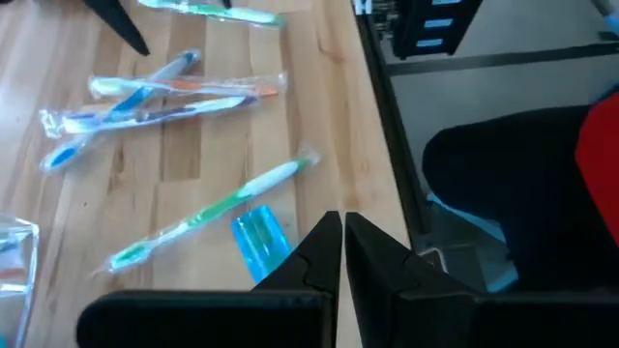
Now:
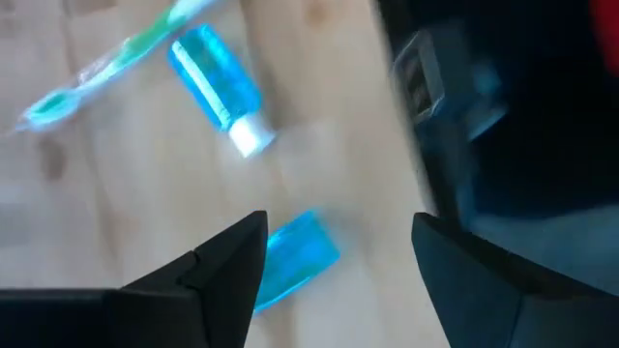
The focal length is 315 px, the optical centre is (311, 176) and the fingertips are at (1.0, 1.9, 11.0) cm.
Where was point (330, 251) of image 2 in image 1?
out of view
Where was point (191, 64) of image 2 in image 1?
[247, 236]
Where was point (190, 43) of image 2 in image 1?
[251, 221]
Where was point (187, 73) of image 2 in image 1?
[241, 241]
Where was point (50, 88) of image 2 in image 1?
[134, 239]
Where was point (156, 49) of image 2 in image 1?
[222, 217]
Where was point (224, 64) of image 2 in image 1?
[275, 239]
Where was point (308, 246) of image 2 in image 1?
out of view
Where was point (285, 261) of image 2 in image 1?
out of view
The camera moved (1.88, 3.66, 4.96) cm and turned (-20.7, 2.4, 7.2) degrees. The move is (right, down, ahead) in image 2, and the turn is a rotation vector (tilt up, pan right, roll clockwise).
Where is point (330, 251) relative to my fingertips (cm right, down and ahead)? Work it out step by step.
In image 1: out of view, so can't triangulate
Depth by eye ≈ 20.2 cm
Right of the camera = (x - centre x) · depth / focal length = (330 - 311) · 20.2 / 315 = 1.2 cm
Down from the camera = (y - centre y) · depth / focal length = (251 - 176) · 20.2 / 315 = 4.8 cm
Offset = (right, down, depth) - fingertips = (1.2, 4.8, 20.2) - (1.0, 1.9, 11.0) = (0.2, 2.9, 9.2) cm
Between the fingers? no
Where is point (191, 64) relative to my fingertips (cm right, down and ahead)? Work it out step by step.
In image 1: (247, 236)
Lens distortion: small
With the camera's turn undone = (247, 236) rotated by (20.7, -2.4, -7.2) degrees = (234, 130)
Parallax in y = 130 - 64 = 66 px
Pixels from centre = 130 - 176 = -46 px
Depth = (focal length · move down - pixels from centre · move ahead) / parallax = (315 · 3.66 - (-46) · 4.96) / 66 = (1152.9 - (-228.16)) / 66 = 1381.06 / 66 = 20.9 cm
Right of the camera ≈ -8.1 cm
Down from the camera ≈ -7.5 cm
Offset = (right, down, depth) - fingertips = (-8.1, -7.5, 20.9) - (1.0, 1.9, 11.0) = (-9.1, -9.4, 9.9) cm
Between the fingers? no
